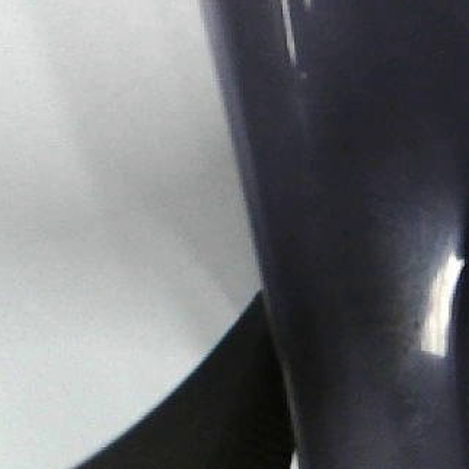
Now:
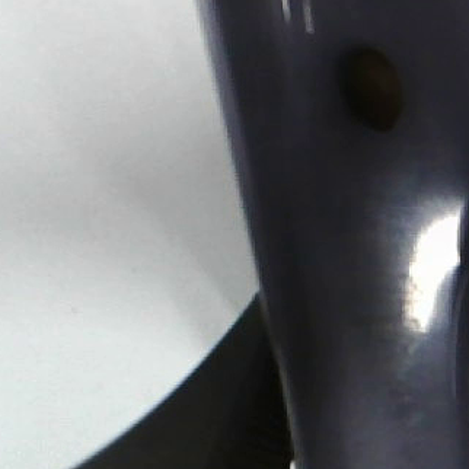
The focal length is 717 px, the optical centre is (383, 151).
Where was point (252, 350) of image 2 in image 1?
on the gripper
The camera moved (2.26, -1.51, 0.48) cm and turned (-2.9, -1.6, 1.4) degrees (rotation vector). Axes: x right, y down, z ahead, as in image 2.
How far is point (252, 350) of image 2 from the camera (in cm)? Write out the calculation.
Match in image 1: it moves with the camera, so can't triangulate
Estimated depth ≈ 9.5 cm
